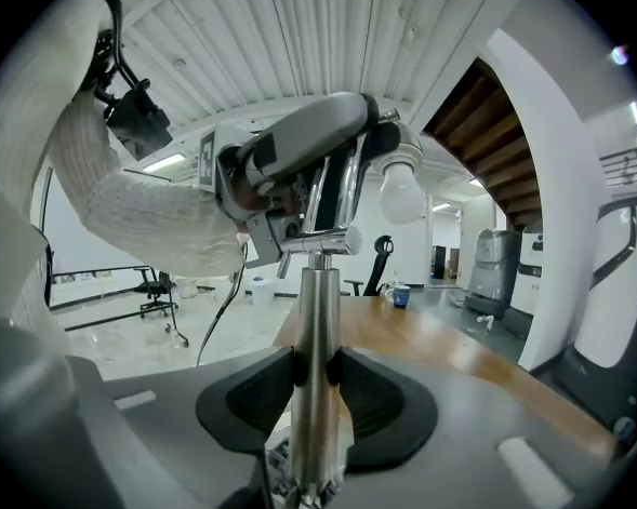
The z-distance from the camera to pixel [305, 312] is 0.1 meters.
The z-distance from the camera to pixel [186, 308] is 2.3 meters.
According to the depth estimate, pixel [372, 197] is 3.0 meters from the camera.
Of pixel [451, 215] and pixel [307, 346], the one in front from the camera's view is pixel [307, 346].
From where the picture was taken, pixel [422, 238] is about 3.0 meters away.
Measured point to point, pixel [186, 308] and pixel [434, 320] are 3.4 meters apart.
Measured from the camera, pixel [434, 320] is 0.5 meters away.
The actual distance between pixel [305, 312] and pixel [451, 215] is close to 5.0 meters.
